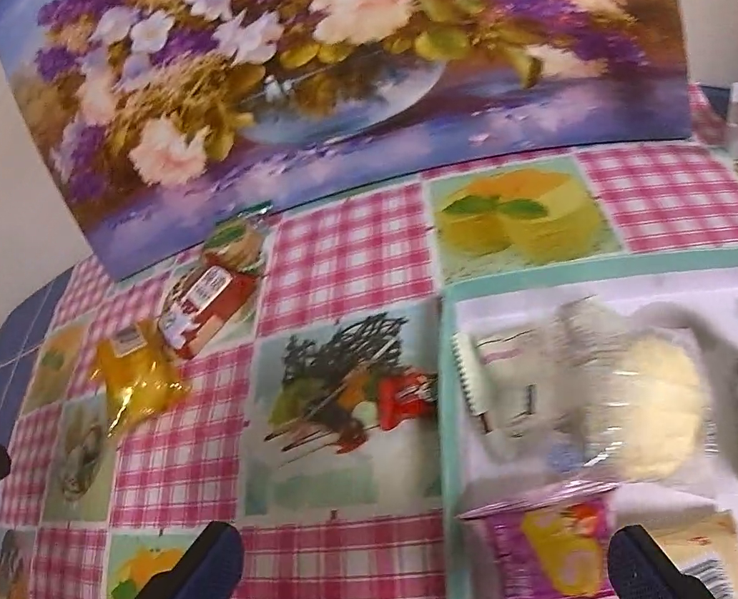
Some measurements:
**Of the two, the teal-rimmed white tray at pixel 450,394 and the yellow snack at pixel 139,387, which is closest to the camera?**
teal-rimmed white tray

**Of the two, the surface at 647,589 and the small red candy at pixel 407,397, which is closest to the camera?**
surface at 647,589

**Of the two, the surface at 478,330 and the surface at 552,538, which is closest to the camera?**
surface at 552,538

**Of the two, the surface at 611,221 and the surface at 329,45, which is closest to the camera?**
surface at 611,221

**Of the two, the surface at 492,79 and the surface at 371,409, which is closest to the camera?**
surface at 371,409

